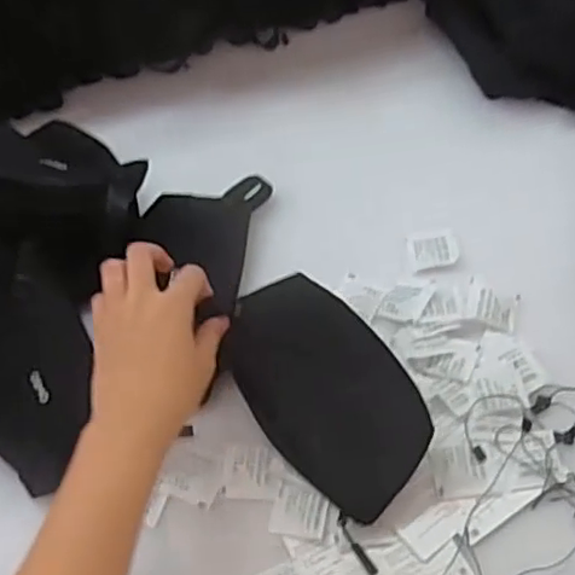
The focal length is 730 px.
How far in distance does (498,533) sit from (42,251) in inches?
15.91

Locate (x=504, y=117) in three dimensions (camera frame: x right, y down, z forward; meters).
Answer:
(0.206, -0.159, 0.694)

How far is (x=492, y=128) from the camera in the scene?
2.255ft

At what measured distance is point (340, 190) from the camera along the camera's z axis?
66.5 cm

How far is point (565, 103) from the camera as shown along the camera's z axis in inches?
27.44

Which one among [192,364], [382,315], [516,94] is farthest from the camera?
[516,94]

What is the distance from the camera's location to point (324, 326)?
21.11 inches

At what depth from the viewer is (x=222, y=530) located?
497 mm

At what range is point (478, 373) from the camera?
0.535m

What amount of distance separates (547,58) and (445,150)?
131 mm

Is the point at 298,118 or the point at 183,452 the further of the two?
the point at 298,118

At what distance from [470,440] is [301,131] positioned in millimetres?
344

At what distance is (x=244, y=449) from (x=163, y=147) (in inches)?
12.13

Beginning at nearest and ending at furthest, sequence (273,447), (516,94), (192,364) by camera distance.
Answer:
(192,364) → (273,447) → (516,94)

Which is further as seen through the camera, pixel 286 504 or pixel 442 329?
pixel 442 329

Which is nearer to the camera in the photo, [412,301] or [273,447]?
[273,447]

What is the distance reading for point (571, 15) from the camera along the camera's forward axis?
0.675 metres

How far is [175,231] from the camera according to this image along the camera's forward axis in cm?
61.5

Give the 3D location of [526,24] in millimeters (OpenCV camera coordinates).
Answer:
(221, -240, 686)

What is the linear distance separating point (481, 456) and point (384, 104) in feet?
1.197

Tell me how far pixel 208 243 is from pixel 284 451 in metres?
0.192

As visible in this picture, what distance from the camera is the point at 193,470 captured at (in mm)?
522

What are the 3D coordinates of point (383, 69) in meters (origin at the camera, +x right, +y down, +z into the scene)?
(0.097, -0.214, 0.742)
